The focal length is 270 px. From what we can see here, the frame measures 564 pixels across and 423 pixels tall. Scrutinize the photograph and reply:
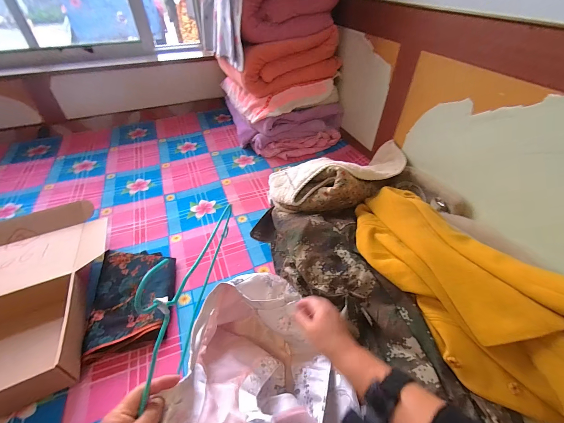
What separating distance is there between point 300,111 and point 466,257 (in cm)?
89.1

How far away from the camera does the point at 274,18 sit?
40.26 inches

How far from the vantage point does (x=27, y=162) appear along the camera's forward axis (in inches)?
50.02

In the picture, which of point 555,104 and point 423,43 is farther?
point 423,43

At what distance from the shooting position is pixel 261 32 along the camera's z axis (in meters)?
1.04

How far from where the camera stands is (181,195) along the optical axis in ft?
3.64

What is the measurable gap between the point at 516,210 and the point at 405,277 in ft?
1.10

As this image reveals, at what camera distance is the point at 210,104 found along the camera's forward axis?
1.62 metres

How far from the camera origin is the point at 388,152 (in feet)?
3.37

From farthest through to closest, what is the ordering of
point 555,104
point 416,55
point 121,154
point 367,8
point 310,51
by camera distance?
point 121,154
point 310,51
point 367,8
point 416,55
point 555,104

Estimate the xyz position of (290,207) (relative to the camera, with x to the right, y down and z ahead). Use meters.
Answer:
(0.026, -0.013, 0.815)

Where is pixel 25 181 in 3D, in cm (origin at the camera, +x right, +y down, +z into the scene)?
(-107.8, -12.6, 114.9)

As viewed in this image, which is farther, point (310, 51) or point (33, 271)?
point (310, 51)

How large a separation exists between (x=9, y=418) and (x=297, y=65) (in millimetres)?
1337

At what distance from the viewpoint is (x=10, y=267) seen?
0.76 m

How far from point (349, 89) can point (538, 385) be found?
44.53 inches

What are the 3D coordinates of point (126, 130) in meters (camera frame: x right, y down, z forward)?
(-0.843, -0.443, 1.486)

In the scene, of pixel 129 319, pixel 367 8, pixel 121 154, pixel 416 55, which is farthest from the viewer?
pixel 121 154

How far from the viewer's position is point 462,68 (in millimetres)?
736

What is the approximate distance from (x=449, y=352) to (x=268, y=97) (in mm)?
1078

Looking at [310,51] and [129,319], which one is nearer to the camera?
[129,319]

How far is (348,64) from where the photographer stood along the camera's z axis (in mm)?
1165

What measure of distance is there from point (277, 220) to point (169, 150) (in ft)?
2.70
